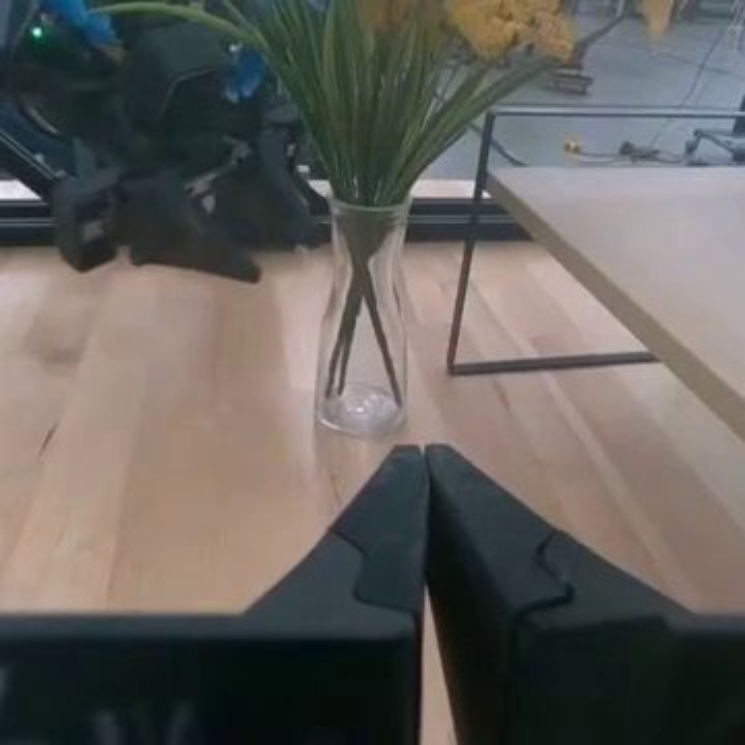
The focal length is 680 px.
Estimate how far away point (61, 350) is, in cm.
47.0
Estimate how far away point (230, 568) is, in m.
0.321
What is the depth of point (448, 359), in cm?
48.4
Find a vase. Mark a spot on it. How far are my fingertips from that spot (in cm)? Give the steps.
Where the fingertips would meet: at (429, 486), depth ≈ 10.9 cm
Vase: at (361, 342), depth ≈ 38.7 cm
Forward = object depth - fingertip depth = 38.7 - 10.9 = 27.8 cm
Right of the fingertips ≈ -1.2 cm
Down from the fingertips ≈ -3.5 cm
Straight-line distance = √(forward² + right² + down²) = √(27.8² + (-1.2)² + (-3.5)²) = 28.0 cm
